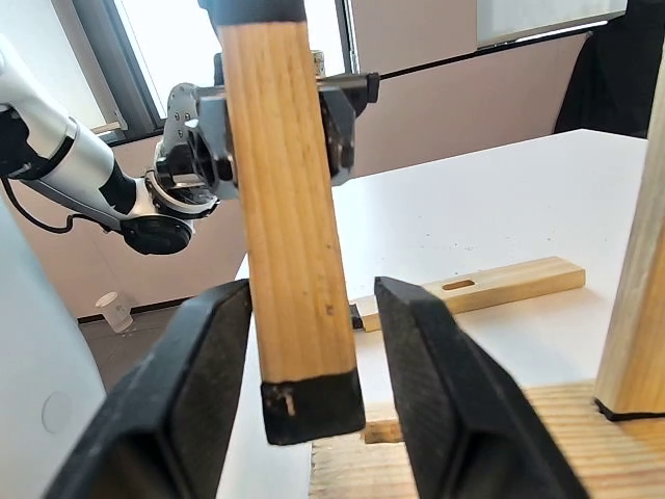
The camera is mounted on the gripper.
Operator: Looking at this photo, what's the depth of the leg near (291, 230)?
A: 0.09 meters
B: 0.17 meters
Robot: A: 0.09 meters
Operator: Please tell me the depth of the spot at (653, 371) as seen from the camera.
A: 0.15 meters
B: 0.25 meters
Robot: A: 0.15 meters
Operator: Say the depth of the spot at (174, 101).
A: 0.14 meters
B: 0.26 meters
Robot: B: 0.26 meters
